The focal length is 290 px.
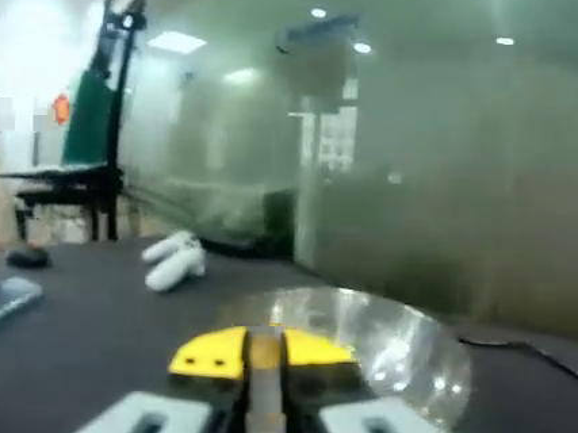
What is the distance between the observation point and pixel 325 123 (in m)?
0.558

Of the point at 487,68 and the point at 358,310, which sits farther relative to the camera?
the point at 487,68

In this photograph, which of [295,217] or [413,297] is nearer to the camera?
[413,297]

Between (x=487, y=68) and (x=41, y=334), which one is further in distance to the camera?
(x=487, y=68)

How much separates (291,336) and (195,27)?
1144 mm

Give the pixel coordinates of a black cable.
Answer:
(571, 371)

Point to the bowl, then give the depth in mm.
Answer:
[363, 345], 230 mm

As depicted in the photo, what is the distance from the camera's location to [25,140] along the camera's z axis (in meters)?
2.291

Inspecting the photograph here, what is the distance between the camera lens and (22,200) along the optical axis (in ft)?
3.593

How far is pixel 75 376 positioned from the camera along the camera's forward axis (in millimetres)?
184

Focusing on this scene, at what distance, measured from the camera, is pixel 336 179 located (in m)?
0.563

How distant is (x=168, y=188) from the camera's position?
3.502 ft

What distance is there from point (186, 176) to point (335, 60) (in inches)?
26.58

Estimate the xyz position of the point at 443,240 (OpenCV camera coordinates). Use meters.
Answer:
(0.255, 0.042, 0.421)

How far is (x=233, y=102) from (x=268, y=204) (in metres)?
0.317

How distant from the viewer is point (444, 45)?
14.39 inches

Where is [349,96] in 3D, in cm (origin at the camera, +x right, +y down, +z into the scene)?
(12.2, -23.1, 51.2)

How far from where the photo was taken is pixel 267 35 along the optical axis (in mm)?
633

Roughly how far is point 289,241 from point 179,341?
408 millimetres
